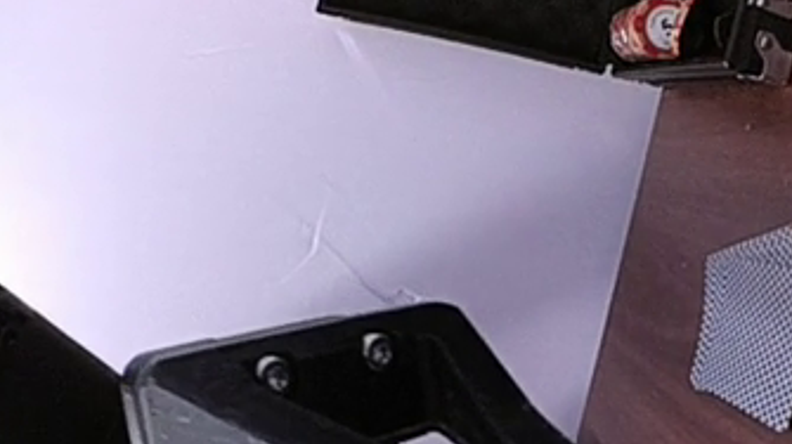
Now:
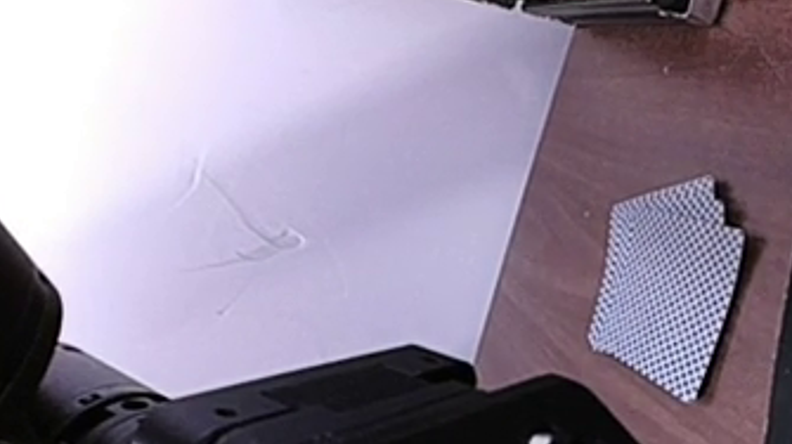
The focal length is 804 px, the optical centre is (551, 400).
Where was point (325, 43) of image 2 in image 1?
[429, 114]
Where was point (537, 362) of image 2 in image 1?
[645, 404]
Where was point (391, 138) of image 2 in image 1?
[496, 200]
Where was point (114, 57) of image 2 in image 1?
[231, 133]
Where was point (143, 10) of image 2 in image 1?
[255, 89]
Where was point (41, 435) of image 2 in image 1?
moved
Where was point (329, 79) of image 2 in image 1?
[435, 147]
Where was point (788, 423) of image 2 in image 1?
out of view
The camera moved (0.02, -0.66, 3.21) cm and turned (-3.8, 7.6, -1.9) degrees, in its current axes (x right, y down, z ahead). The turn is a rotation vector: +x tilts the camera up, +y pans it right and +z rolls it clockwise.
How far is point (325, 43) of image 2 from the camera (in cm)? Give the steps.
Match in image 1: (429, 114)
Lens distortion: too large to triangulate
Depth by eye ≈ 48.6 cm
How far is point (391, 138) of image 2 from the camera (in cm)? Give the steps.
Match in image 1: (496, 200)
Lens distortion: too large to triangulate
Depth by eye ≈ 52.3 cm
